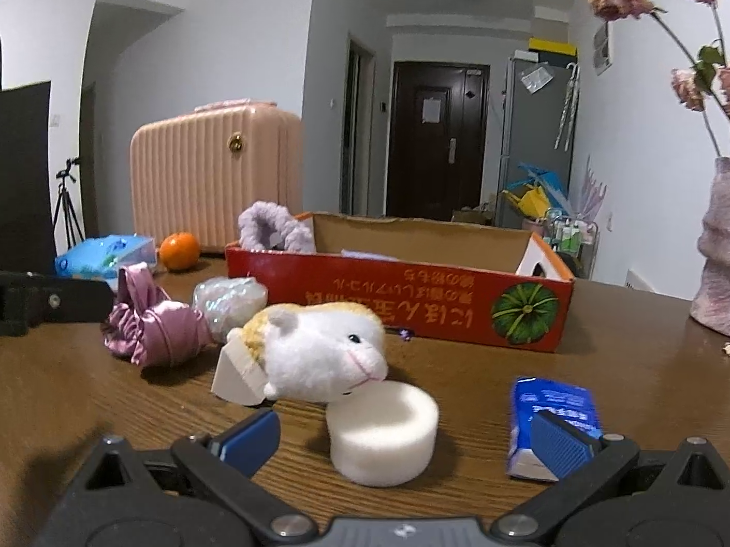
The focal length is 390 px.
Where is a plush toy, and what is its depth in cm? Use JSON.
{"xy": [315, 353], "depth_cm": 17.4}
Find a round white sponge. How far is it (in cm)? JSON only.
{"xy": [383, 428], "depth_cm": 18.5}
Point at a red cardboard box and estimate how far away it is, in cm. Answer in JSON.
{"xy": [467, 283], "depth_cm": 31.4}
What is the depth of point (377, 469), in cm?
18.2
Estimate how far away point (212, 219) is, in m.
0.52
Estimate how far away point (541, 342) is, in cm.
32.8
